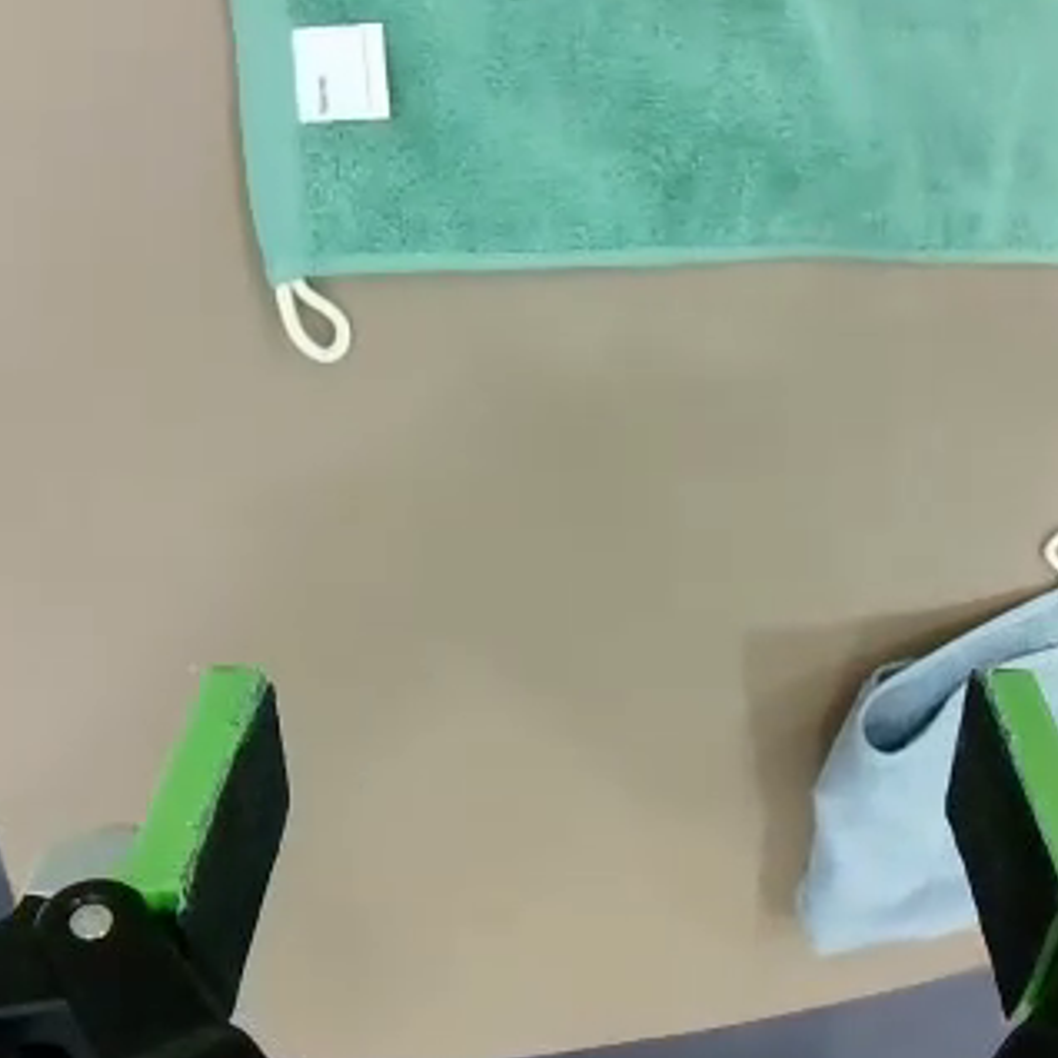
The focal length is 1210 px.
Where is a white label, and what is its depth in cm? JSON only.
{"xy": [341, 61], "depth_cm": 38.1}
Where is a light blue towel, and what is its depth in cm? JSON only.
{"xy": [886, 876], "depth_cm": 53.5}
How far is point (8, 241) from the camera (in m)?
0.380
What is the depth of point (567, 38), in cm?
39.4
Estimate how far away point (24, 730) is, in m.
0.451
